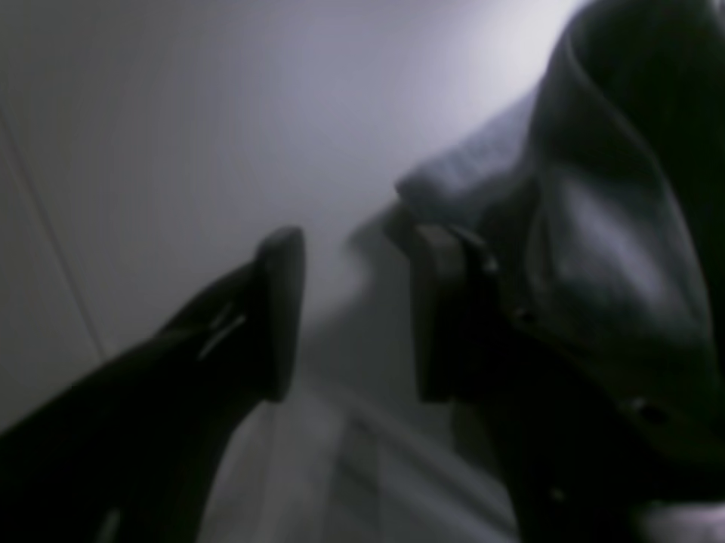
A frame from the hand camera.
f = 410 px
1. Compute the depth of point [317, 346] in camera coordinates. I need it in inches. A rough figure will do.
Roughly 6 inches.
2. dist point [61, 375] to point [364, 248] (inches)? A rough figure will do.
4 inches or so.
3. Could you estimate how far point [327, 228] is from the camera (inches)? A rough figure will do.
Roughly 6 inches from the viewpoint.
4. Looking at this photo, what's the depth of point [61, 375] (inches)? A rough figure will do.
About 5 inches.
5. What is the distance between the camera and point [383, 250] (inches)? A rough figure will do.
I'd estimate 6 inches.
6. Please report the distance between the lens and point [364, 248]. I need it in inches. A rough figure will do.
Close to 6 inches.
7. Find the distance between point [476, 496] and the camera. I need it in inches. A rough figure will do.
Maybe 6 inches.
